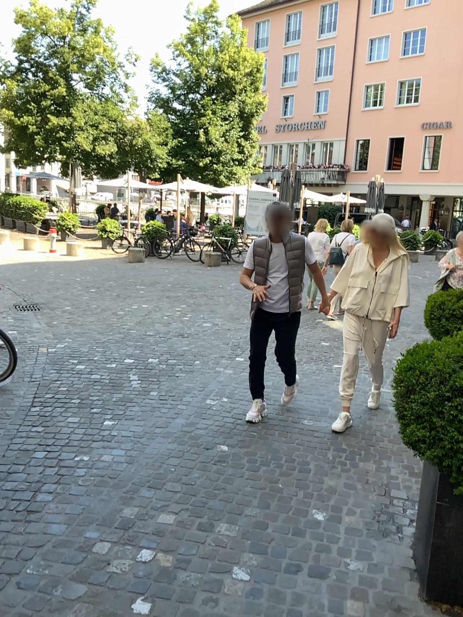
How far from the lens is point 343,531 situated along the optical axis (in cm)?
285

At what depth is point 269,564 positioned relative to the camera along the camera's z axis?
8.37ft

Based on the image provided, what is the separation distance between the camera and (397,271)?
13.8 feet

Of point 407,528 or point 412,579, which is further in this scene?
point 407,528

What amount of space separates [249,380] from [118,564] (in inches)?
83.9

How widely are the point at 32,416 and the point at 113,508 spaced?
5.18ft

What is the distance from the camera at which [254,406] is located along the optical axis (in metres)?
4.30

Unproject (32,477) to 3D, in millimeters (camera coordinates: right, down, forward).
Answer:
(-1199, 1019, 3295)

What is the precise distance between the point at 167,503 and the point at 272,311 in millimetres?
1736

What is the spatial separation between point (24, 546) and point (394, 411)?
6.12 feet

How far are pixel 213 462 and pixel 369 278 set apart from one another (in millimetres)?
1846

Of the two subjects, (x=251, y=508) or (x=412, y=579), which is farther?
(x=251, y=508)

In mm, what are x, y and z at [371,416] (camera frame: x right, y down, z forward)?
(1174, 904, 4548)

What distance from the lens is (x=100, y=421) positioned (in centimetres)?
421

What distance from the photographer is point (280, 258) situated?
13.8ft

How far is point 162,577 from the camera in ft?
7.95

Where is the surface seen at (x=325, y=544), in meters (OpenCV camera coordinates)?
(0.47, 1.18, 2.73)

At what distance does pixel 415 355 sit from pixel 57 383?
11.6 ft

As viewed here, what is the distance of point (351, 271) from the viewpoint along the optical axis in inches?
170

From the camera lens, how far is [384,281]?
4220 millimetres
